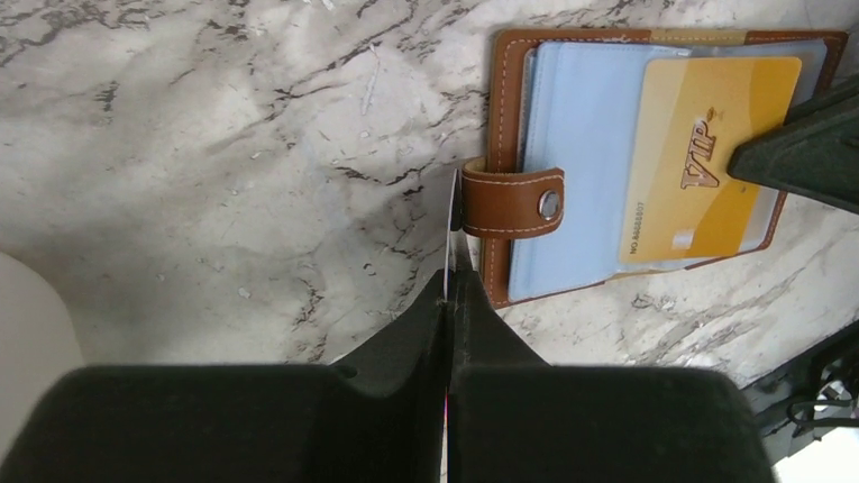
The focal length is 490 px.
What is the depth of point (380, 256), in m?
0.17
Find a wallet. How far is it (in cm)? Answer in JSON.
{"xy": [583, 79], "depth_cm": 16.0}
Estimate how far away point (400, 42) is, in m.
0.14
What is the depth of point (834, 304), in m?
0.31
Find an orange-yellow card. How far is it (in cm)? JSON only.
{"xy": [715, 100], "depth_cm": 17.6}
